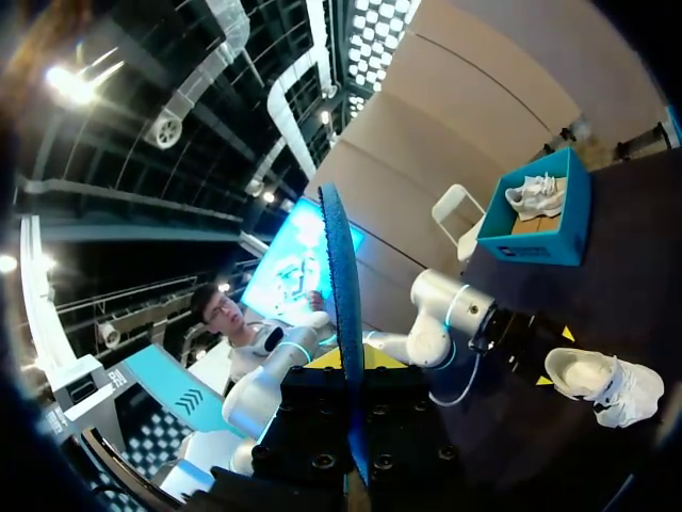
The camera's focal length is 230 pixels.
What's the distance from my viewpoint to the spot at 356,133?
That's 1.93m.

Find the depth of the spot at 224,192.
Roughly 5.22m.

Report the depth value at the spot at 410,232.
It's about 2.06m away.

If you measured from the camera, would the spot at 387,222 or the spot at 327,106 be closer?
It looks like the spot at 387,222 is nearer.

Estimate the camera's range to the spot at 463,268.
Close to 2.11m.

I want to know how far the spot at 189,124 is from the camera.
About 2.79m.

